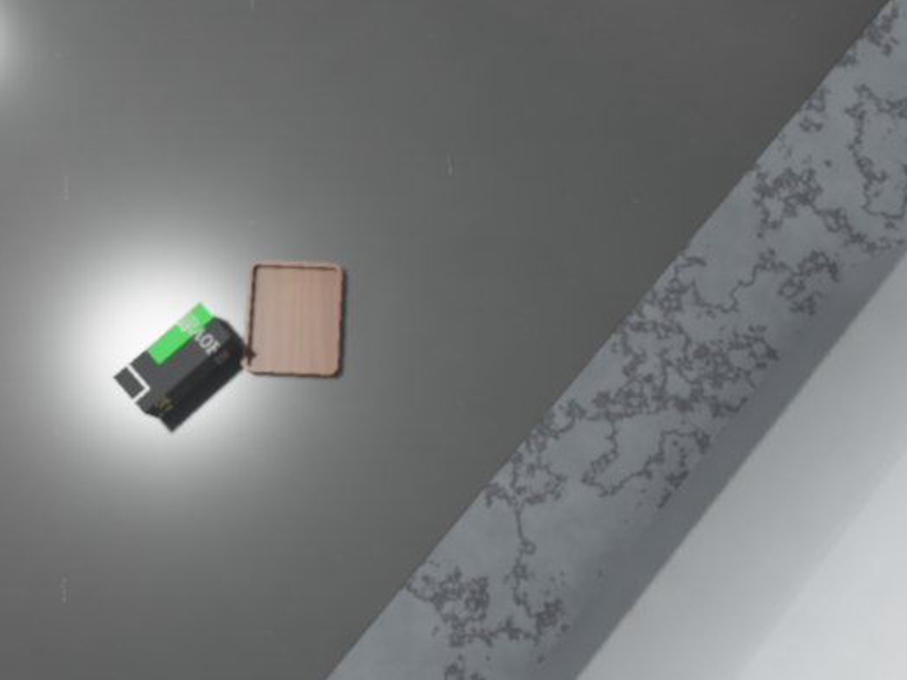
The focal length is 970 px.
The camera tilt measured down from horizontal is 80°.
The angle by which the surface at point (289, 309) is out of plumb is 90°.
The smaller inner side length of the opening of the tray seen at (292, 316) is 7.3 cm.
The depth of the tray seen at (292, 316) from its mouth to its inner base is 1.0 cm.
